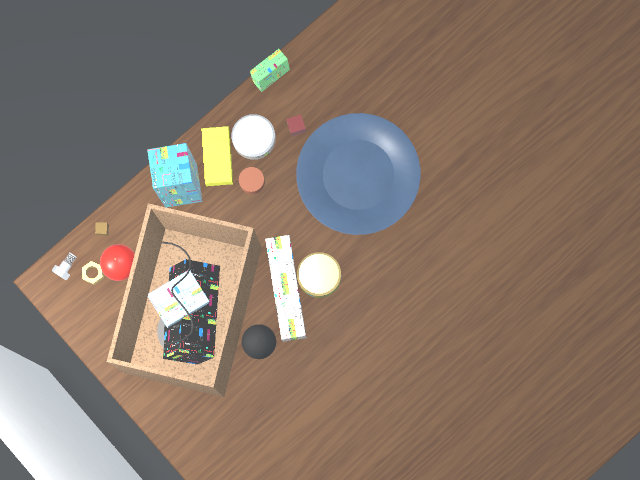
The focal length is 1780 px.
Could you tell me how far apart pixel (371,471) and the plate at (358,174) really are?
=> 1.9ft.
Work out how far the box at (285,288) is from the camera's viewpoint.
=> 11.2ft.
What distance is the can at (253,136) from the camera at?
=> 11.4ft.
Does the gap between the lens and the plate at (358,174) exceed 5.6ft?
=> Yes.
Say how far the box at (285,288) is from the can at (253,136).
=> 1.0ft.
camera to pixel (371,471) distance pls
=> 11.1ft.
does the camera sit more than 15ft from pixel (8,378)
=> No.
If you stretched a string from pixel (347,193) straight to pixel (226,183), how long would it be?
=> 0.8ft.
